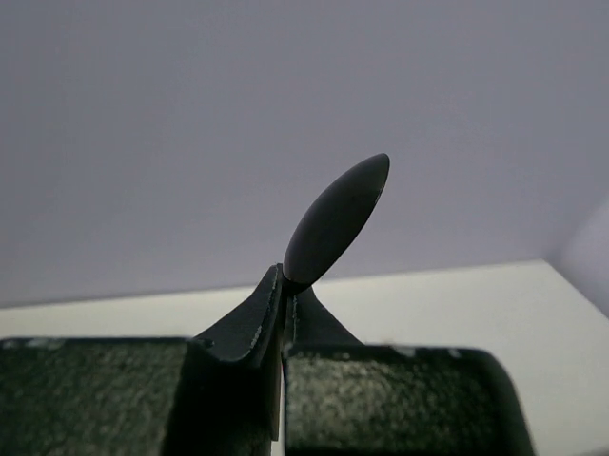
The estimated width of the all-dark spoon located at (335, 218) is 1.6 centimeters.
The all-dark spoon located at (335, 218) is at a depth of 10.6 centimeters.
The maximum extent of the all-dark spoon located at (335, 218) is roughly 5.1 centimeters.
